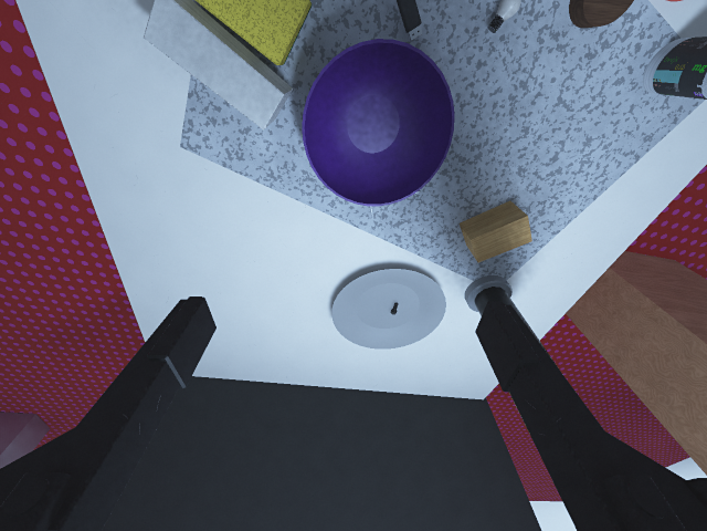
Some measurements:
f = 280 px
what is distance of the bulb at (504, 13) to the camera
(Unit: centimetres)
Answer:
30.5
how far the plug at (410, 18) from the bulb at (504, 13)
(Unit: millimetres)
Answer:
103
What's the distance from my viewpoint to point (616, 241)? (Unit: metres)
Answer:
0.515
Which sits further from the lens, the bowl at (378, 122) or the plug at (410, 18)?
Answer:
bowl
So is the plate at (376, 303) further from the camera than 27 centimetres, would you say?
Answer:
yes
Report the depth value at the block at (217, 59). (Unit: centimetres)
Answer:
27.9
